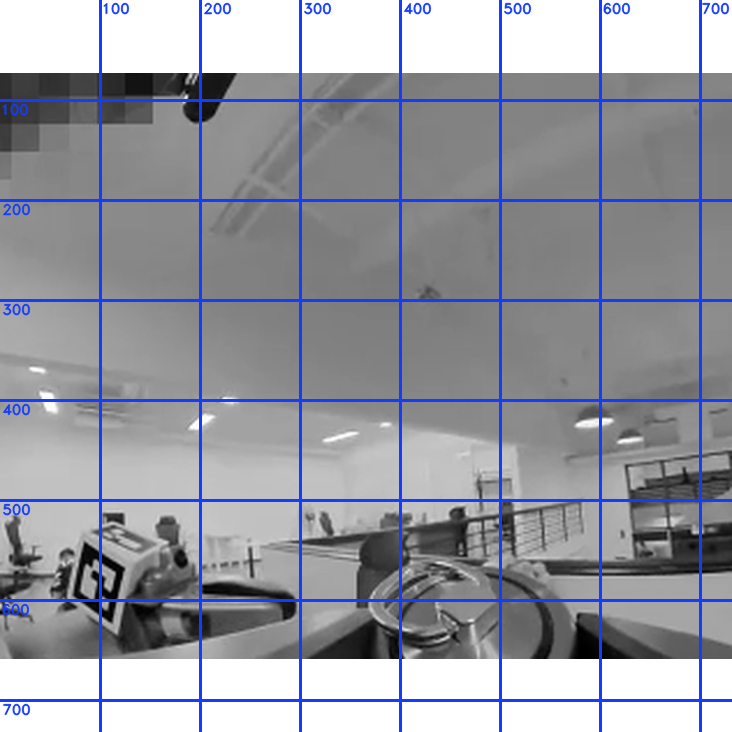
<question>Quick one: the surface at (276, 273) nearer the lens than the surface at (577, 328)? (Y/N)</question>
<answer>Y</answer>
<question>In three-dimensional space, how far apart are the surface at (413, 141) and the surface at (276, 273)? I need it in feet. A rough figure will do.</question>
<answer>5ft</answer>
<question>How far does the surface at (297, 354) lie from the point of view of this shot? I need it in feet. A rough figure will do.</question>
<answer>10ft</answer>
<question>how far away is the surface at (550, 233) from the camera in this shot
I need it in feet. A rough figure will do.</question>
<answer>9ft</answer>
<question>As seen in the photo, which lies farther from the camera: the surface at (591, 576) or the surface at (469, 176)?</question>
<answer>the surface at (469, 176)</answer>
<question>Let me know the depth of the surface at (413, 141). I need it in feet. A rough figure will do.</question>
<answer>8ft</answer>
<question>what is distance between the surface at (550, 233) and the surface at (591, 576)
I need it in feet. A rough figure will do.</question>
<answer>10ft</answer>
